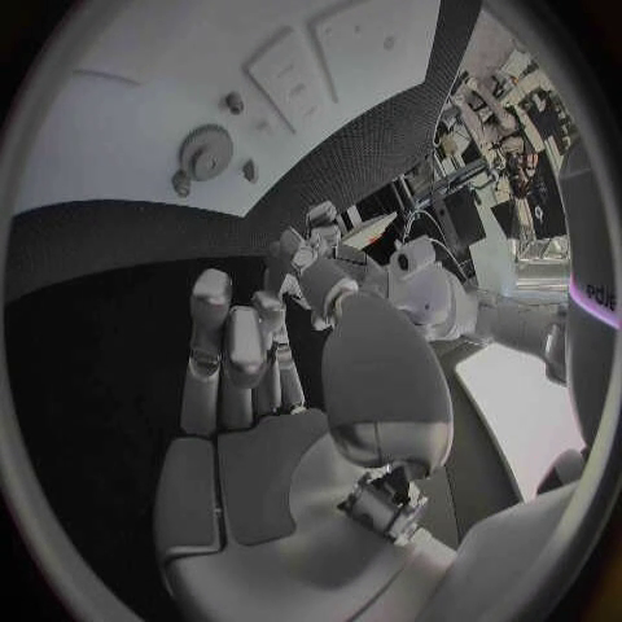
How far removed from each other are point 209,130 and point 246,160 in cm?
7.3

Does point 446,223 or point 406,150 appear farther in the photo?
point 446,223

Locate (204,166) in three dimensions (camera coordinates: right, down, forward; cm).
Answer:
(-10.8, -12.1, 14.2)

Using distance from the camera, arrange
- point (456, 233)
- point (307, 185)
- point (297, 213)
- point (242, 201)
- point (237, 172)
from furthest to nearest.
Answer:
point (456, 233)
point (297, 213)
point (307, 185)
point (242, 201)
point (237, 172)

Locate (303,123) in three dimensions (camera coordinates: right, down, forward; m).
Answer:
(-0.003, -0.195, 0.179)

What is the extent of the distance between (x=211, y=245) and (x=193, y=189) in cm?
17.2

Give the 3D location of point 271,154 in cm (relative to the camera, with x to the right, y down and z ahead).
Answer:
(-5.0, -17.7, 21.0)

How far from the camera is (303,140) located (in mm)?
213

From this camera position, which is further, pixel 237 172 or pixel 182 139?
pixel 237 172

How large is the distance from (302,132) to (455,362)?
2826 millimetres

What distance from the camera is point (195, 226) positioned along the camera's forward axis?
9.85 inches

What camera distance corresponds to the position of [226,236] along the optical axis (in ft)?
1.138

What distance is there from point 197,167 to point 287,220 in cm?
33.0

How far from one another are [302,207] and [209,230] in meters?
0.242

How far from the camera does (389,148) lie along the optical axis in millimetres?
320

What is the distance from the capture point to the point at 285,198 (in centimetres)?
35.0

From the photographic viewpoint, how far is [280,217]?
16.28 inches

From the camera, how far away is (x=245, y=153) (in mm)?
183

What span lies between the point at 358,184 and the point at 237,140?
399 mm

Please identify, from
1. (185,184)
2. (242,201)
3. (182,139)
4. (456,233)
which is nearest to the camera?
(182,139)

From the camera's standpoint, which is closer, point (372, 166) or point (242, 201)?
point (242, 201)

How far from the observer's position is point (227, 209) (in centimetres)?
26.6

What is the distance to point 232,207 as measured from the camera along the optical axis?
0.890 ft
